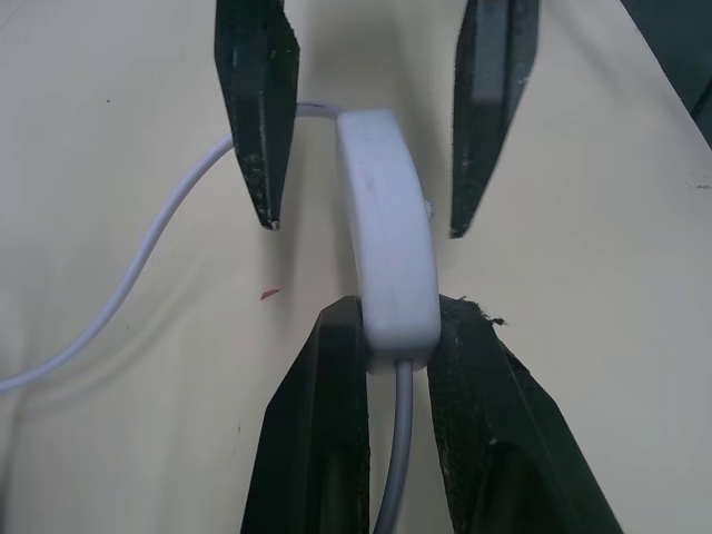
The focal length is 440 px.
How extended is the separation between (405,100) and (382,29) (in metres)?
0.06

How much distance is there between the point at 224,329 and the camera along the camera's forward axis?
0.482ft

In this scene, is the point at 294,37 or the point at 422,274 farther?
the point at 294,37

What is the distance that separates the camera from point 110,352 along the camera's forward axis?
150 mm

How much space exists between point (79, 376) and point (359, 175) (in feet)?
0.41

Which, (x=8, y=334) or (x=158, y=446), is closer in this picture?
(x=158, y=446)

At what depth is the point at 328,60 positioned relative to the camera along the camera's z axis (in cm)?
21.3

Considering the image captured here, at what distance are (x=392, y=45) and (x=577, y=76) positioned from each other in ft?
0.28

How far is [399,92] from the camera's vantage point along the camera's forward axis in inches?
7.58

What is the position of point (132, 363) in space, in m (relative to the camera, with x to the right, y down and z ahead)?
(-0.075, 0.032, 0.146)

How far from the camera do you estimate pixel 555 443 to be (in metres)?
0.06

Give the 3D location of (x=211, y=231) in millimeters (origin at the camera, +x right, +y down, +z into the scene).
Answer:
(-55, -14, 168)

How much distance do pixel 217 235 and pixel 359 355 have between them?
0.365ft

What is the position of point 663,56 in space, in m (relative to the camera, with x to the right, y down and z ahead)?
(0.128, -0.089, 0.180)

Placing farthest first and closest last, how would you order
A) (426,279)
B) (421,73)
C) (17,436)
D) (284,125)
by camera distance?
(421,73) > (17,436) > (284,125) > (426,279)

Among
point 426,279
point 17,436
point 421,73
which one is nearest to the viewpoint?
point 426,279

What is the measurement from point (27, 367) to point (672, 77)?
26.7 centimetres

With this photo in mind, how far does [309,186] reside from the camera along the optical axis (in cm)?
17.2

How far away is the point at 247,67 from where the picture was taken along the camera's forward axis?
96 millimetres

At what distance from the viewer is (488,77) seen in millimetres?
91

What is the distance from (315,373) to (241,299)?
87mm

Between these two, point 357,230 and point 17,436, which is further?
point 17,436

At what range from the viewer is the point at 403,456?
0.08 meters
